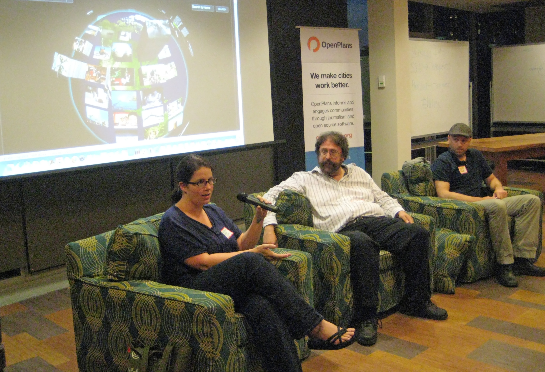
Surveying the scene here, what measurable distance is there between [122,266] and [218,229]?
18.6 inches

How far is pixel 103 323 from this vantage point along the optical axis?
2.09 m

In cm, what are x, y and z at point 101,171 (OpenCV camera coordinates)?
(-129, -11, 392)

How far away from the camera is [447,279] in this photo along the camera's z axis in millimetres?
3273

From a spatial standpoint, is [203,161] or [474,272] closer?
[203,161]

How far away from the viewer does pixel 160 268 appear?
87.2 inches

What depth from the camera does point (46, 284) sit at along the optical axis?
3.73m

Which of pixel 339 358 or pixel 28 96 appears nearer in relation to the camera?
pixel 339 358

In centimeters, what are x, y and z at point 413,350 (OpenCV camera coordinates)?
(68, 80, 252)

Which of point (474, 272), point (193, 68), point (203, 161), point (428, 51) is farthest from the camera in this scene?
point (428, 51)

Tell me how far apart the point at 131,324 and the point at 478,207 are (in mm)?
2391

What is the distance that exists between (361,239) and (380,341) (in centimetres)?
52

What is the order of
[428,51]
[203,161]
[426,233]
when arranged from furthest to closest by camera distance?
[428,51], [426,233], [203,161]

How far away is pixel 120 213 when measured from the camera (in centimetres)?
409

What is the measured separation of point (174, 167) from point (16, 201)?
128 cm

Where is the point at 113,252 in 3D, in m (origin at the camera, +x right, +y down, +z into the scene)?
(-0.63, 0.27, 2.07)

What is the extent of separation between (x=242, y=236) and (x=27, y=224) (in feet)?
6.27

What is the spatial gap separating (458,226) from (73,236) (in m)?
2.70

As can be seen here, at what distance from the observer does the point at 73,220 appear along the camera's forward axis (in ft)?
12.5

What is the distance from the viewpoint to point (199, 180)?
2234mm

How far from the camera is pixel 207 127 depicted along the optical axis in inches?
175

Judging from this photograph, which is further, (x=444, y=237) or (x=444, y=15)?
(x=444, y=15)

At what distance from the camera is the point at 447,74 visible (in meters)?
7.42
